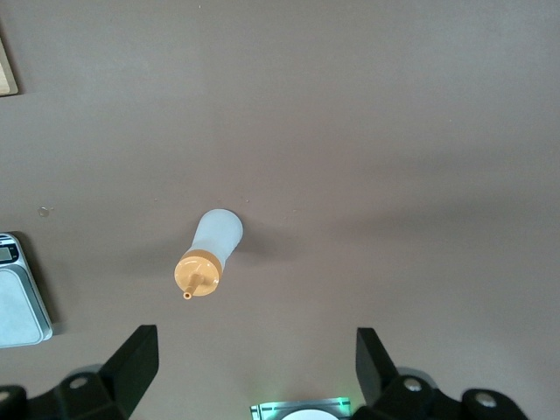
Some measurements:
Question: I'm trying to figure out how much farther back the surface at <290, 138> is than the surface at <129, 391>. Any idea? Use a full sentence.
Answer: The additional distance from the camera to the surface at <290, 138>, beyond the surface at <129, 391>, is 37.9 cm.

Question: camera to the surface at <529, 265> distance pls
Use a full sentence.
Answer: The distance between the lens and the surface at <529, 265> is 56.2 cm.

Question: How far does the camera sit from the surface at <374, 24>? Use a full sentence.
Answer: The surface at <374, 24> is at a depth of 45.4 cm.

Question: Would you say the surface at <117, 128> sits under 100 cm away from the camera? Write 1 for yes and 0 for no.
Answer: 1

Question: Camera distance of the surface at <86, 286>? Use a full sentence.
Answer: From where the picture was taken, the surface at <86, 286> is about 58.2 cm away.

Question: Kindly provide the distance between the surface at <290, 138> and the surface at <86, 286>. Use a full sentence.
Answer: The straight-line distance between the surface at <290, 138> and the surface at <86, 286> is 43.2 cm.

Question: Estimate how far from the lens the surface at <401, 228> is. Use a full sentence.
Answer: From where the picture was taken, the surface at <401, 228> is about 54.3 cm away.

